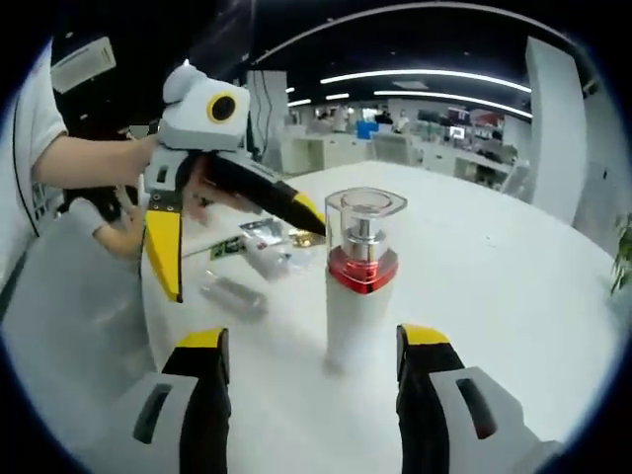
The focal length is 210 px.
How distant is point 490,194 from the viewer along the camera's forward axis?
63.8 centimetres

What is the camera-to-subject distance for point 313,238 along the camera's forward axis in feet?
1.323

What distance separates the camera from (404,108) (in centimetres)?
427.9

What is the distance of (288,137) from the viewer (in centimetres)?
330.8

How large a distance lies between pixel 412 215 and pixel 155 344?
567mm

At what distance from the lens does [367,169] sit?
0.932 metres

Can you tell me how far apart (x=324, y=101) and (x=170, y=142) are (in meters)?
5.943

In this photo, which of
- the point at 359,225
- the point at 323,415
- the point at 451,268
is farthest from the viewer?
the point at 451,268

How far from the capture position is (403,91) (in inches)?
160.15

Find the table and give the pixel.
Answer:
[513, 297]

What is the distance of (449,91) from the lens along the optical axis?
3.334 m

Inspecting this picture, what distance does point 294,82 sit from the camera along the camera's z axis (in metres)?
4.519

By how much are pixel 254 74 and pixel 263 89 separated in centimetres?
44.4

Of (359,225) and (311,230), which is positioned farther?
(311,230)

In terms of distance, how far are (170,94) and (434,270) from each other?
404 mm

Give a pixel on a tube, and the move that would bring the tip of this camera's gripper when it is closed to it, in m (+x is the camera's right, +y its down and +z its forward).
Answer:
(235, 293), offset (-0.107, 0.014, 0.116)

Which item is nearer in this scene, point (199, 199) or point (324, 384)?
point (324, 384)

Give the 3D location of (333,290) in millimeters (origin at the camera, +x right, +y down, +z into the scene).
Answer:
(13, 34, 130)

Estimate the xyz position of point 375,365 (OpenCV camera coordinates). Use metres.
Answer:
(0.065, 0.131, 0.179)
